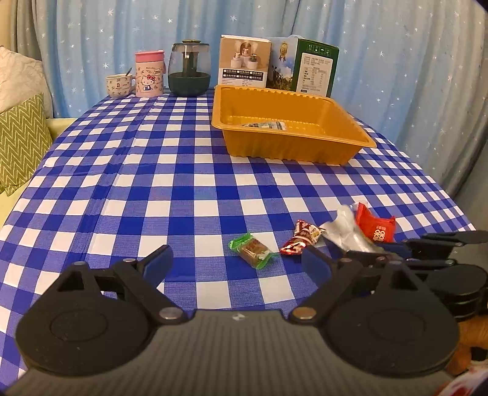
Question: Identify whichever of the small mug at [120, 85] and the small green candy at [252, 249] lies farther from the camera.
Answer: The small mug.

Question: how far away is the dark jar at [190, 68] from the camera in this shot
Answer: About 57.9 centimetres.

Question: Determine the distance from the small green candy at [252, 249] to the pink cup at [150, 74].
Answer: About 58.5 centimetres.

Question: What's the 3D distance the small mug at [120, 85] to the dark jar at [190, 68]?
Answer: About 21.6 centimetres.

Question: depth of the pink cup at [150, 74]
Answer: About 55.3 centimetres.

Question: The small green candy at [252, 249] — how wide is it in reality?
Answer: About 2.3 centimetres.

